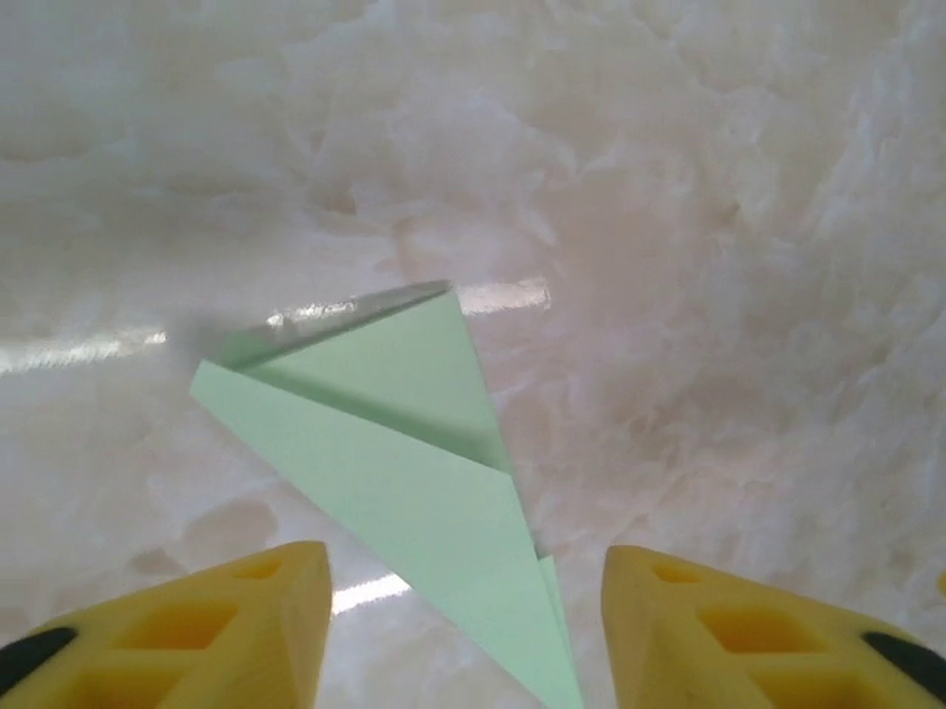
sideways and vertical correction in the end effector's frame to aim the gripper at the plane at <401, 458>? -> Left 0.021 m and down 0.038 m.
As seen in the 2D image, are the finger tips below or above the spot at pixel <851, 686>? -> Above.
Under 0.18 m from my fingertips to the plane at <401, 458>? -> Yes.
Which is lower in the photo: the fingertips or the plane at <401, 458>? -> The fingertips.
